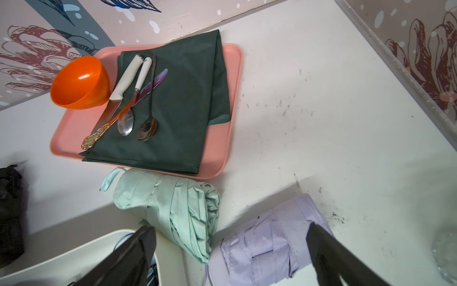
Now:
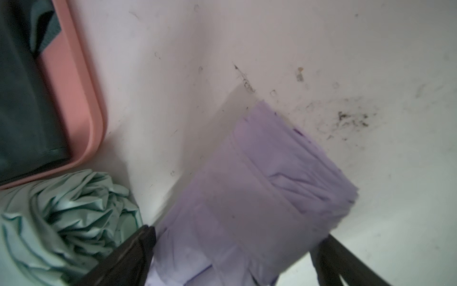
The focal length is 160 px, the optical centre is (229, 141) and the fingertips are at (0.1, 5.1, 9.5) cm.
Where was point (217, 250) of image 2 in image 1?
[277, 242]
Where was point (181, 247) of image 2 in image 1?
[260, 236]
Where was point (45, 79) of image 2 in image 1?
[205, 136]
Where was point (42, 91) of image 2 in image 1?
[204, 141]
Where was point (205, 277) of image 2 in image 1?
[267, 254]
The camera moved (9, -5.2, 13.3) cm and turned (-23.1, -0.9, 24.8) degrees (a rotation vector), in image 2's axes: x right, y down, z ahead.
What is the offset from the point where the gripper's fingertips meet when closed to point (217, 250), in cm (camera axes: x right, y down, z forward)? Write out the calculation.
Match in image 1: (277, 242)
Lens distortion: small
Without the rotation = (277, 242) rotated by (23.1, 0.9, -24.8) degrees = (295, 144)
Disparity in y = 144 - 250 = -106 px
Pixels from centre = 144 - 141 = 3 px
Depth = (focal length * move down - pixels from centre * move ahead) / disparity = (160 * (-5.2) - 3 * 13.3) / (-106) = (-832 - 39.9) / (-106) = -871.9 / (-106) = 8.2 cm
Right of the camera: about -0.6 cm
Down from the camera: about 5.2 cm
From the fingertips = (right, down, depth) - fingertips = (-0.6, 5.2, 8.2) - (0.1, 5.1, 9.5) = (-0.7, 0.1, -1.3) cm
Would the fingertips close on that exact spot? yes
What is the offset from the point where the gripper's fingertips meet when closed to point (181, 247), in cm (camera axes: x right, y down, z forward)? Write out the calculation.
Match in image 1: (260, 236)
Lens distortion: small
Without the rotation = (260, 236) rotated by (23.1, 0.9, -24.8) degrees = (279, 145)
Disparity in y = 145 - 247 = -102 px
Pixels from centre = 145 - 141 = 4 px
Depth = (focal length * move down - pixels from centre * move ahead) / disparity = (160 * (-5.2) - 4 * 13.3) / (-102) = (-832 - 53.2) / (-102) = -885.2 / (-102) = 8.7 cm
Right of the camera: about -2.6 cm
Down from the camera: about 5.4 cm
From the fingertips = (right, down, depth) - fingertips = (-2.6, 5.4, 8.7) - (0.1, 5.1, 9.5) = (-2.7, 0.3, -0.8) cm
Would the fingertips close on that exact spot? maybe
